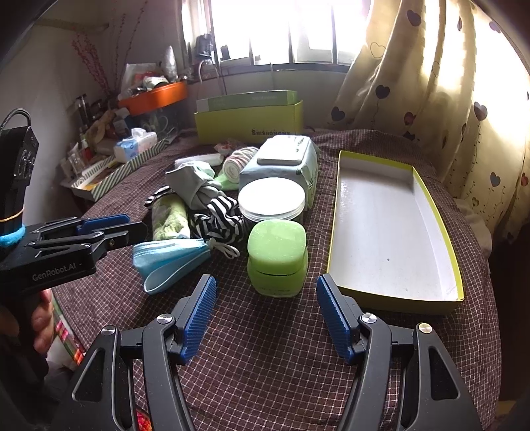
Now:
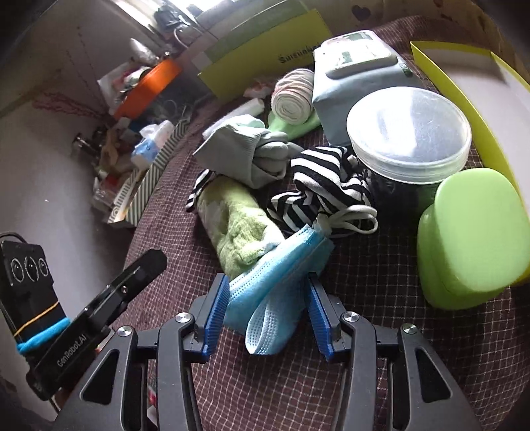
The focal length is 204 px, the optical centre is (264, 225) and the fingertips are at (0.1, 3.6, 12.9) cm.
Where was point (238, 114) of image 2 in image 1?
[202, 160]
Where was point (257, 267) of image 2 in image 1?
[168, 242]
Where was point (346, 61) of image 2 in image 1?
[273, 155]
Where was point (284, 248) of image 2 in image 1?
[186, 242]
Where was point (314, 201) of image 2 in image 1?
[213, 221]
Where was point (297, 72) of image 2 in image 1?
[249, 149]
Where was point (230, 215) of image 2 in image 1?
[169, 215]
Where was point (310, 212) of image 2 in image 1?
[210, 227]
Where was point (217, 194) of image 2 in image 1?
[168, 202]
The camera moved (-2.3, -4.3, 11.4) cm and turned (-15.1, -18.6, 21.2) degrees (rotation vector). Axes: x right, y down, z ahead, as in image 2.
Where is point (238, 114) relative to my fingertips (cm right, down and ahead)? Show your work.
Same point in image 1: (202, 160)
Lens distortion: too large to triangulate
Depth ≈ 25.7 cm
Right of the camera ≈ -3.8 cm
Down from the camera ≈ -15.7 cm
From the fingertips = (right, down, depth) − fingertips = (-3.8, -15.7, 25.7) − (0.1, 3.6, 12.9) = (-3.9, -19.3, 12.8) cm
Between the fingers? no
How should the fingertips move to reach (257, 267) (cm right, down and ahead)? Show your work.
Same point in image 1: (168, 242)
Lens distortion: too large to triangulate
Depth ≈ 11.6 cm
Right of the camera = (x − centre x) × depth ÷ focal length = (257 − 264) × 11.6 ÷ 204 = -0.4 cm
Down from the camera = (y − centre y) × depth ÷ focal length = (267 − 225) × 11.6 ÷ 204 = 2.4 cm
From the fingertips = (right, down, depth) − fingertips = (-0.4, 2.4, 11.6) − (0.1, 3.6, 12.9) = (-0.5, -1.2, -1.3) cm
Between the fingers? maybe
